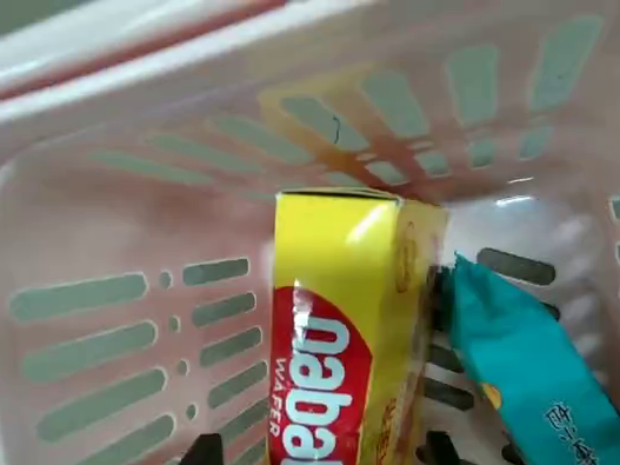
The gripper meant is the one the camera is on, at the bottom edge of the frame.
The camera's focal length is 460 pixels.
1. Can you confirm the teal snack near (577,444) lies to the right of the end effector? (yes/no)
Yes.
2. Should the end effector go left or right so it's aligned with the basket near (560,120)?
Right.
